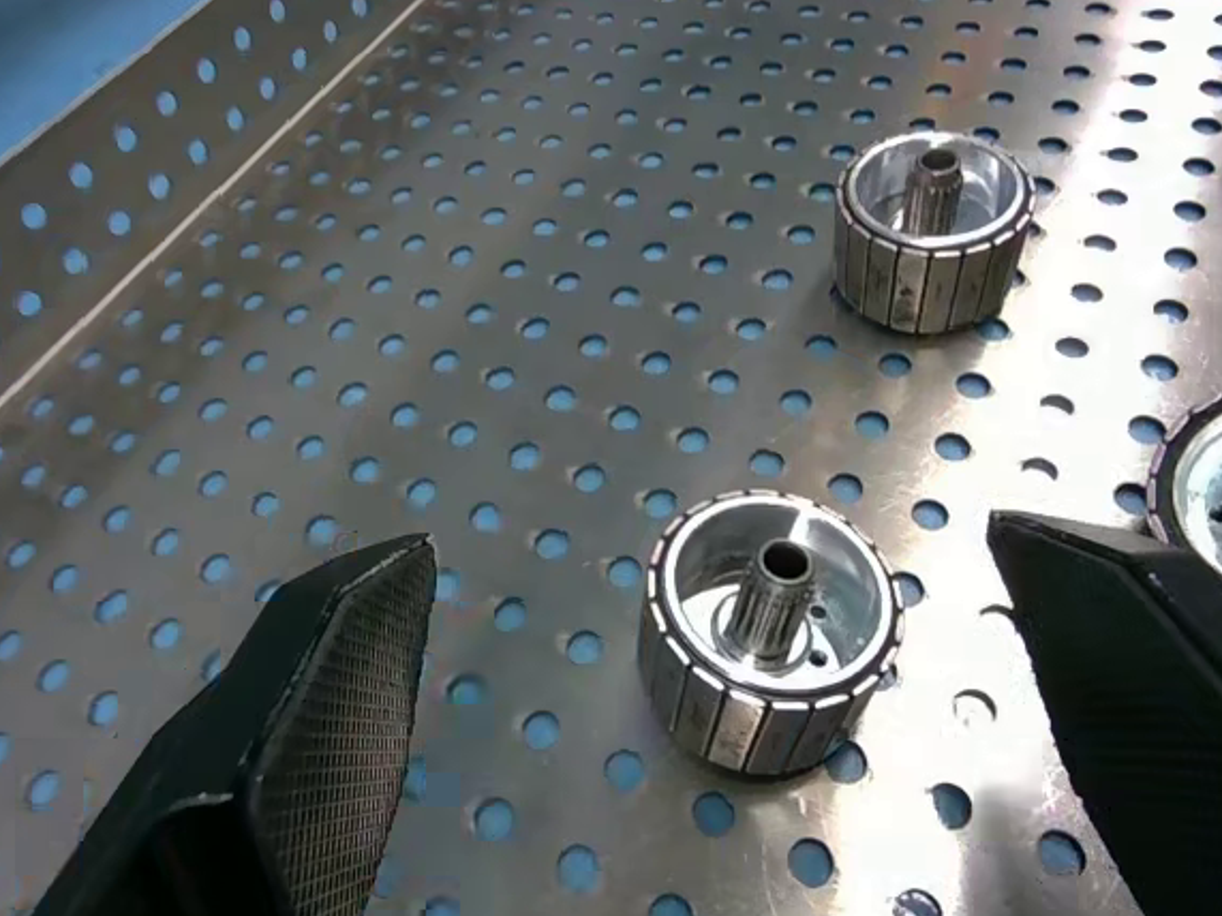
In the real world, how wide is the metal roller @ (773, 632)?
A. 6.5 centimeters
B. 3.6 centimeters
B
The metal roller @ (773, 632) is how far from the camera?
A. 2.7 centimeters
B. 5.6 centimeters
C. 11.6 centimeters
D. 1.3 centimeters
C
